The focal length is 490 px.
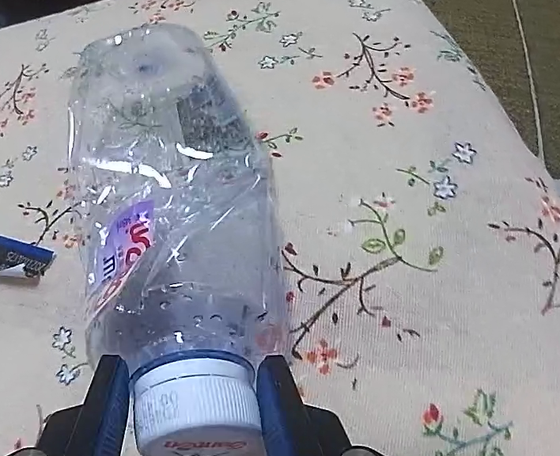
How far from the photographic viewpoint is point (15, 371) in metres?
0.159

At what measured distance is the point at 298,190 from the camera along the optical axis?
17.8 centimetres

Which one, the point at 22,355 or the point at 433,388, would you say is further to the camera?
the point at 22,355

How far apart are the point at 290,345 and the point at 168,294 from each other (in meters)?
0.045

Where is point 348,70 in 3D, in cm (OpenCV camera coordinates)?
(3.2, -6.9, 20.6)

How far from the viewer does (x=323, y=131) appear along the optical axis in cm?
19.1

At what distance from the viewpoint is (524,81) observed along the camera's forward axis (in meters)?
0.506

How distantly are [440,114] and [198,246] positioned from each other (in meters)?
0.113

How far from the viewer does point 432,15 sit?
0.738ft

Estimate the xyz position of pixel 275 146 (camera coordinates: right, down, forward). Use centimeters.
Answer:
(-0.1, -3.2, 19.0)

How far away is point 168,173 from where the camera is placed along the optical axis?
15.4 centimetres

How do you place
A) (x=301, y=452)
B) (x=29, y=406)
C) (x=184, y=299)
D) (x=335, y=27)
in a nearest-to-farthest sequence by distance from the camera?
(x=301, y=452), (x=184, y=299), (x=29, y=406), (x=335, y=27)

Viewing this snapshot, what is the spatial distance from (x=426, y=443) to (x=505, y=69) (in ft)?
1.695

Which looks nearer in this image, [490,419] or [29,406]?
[490,419]

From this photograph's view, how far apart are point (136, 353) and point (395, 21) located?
0.629 feet

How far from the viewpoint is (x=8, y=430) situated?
0.148 meters

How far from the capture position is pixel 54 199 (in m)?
0.197
